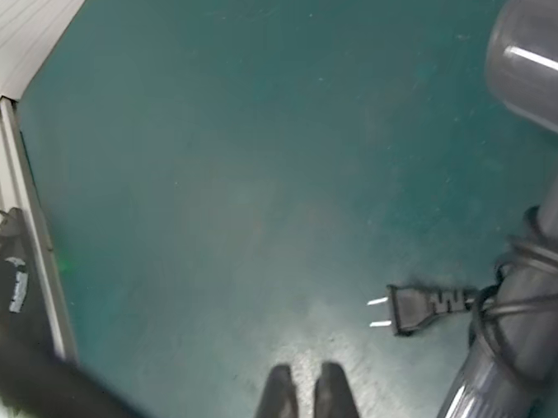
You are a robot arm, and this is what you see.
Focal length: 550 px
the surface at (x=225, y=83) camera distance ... 51 cm
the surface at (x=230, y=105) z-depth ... 49 cm
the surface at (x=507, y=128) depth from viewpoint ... 33 cm
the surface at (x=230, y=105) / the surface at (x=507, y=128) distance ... 25 cm
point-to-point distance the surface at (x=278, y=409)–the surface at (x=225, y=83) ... 44 cm
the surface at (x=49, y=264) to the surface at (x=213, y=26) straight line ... 29 cm
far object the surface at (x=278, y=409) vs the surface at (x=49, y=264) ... the surface at (x=49, y=264)
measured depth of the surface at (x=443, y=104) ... 36 cm
